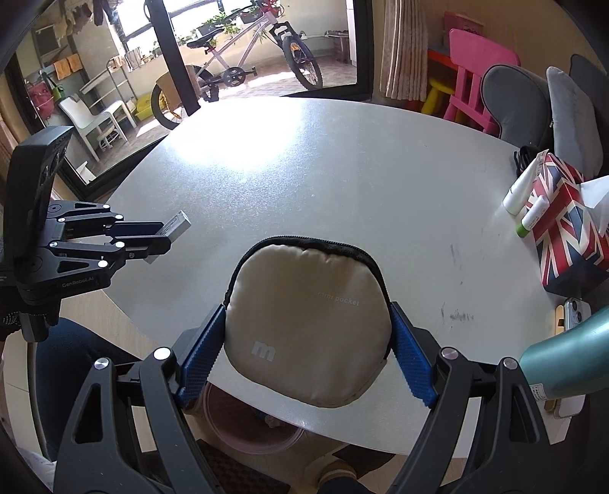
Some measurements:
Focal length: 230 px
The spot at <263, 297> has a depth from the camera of 107 millimetres.
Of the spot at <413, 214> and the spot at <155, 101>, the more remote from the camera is the spot at <155, 101>.
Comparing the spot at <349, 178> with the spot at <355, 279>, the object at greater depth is the spot at <349, 178>.
